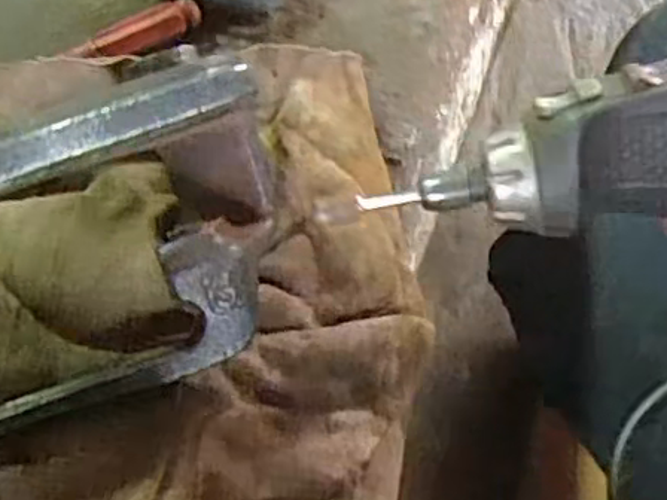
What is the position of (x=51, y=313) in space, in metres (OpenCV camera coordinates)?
(-0.077, 0.017, 0.242)

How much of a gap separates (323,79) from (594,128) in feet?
0.34

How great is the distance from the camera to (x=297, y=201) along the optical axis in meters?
0.27

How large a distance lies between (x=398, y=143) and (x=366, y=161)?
2.6 cm

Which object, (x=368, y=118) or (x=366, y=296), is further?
(x=368, y=118)

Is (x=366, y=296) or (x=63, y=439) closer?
(x=63, y=439)

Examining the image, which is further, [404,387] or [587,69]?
[587,69]

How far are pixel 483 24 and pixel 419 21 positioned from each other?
0.04 meters

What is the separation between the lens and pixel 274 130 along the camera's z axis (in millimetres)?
277

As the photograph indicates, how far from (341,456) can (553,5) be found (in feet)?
1.71

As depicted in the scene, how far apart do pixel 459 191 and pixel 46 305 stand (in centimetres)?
11.6

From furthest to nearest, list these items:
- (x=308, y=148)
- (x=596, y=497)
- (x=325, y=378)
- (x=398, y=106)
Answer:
(x=596, y=497)
(x=398, y=106)
(x=308, y=148)
(x=325, y=378)

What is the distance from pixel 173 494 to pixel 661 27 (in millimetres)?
317

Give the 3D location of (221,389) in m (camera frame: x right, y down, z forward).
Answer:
(-0.030, 0.037, 0.236)

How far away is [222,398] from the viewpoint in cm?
23.6

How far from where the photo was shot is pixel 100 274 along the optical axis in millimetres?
243

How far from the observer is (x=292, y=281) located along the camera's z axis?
0.849 ft

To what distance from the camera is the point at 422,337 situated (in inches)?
10.14

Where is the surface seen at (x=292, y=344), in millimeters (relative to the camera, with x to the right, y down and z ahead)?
(-11, 26, 247)

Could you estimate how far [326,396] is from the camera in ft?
0.80

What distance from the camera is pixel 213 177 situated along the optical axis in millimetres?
260

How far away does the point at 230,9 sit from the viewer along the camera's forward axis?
1.050 feet

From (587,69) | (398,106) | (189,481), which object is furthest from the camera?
(587,69)
